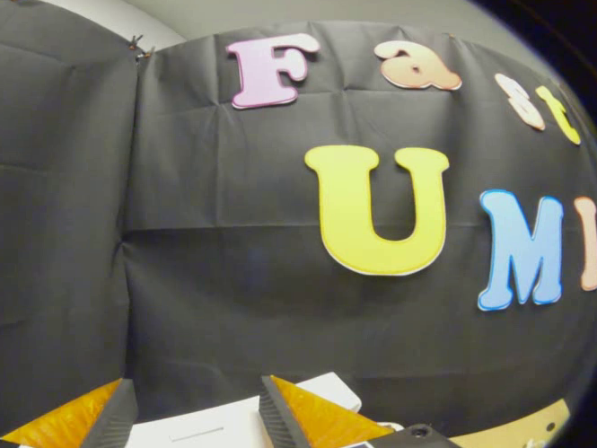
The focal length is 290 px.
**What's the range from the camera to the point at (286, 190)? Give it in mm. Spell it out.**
seven hundred twelve millimetres

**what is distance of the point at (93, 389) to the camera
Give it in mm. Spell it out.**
five hundred thirty-four millimetres

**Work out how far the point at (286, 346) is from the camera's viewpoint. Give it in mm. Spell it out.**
six hundred forty-one millimetres

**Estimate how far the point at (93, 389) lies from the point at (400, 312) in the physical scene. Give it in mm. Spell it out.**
eight hundred seventy-three millimetres

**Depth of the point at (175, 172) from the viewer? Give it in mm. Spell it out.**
seven hundred eighty-five millimetres

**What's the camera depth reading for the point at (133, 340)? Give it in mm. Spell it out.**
six hundred ninety-five millimetres

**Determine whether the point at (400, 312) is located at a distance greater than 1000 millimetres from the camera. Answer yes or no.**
no

